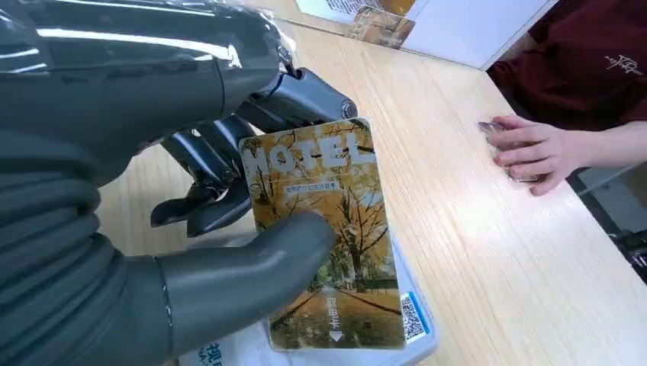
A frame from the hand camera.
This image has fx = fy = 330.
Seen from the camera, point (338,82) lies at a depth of thirty centimetres.
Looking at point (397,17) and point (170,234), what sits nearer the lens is point (170,234).
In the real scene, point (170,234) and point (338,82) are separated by twenty-one centimetres, point to point.
